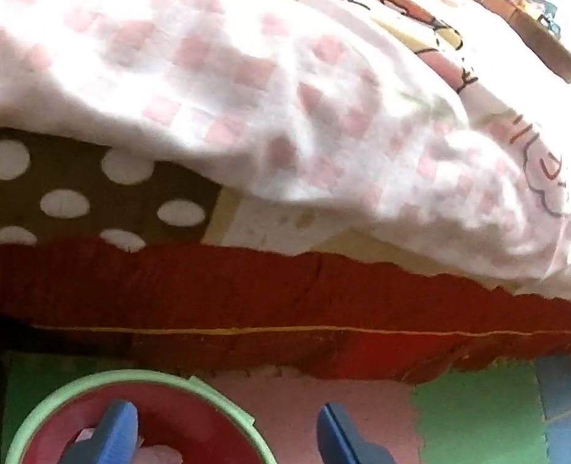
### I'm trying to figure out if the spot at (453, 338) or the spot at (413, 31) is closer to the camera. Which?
the spot at (413, 31)

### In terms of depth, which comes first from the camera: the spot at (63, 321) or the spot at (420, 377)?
the spot at (63, 321)

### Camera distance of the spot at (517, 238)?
30cm

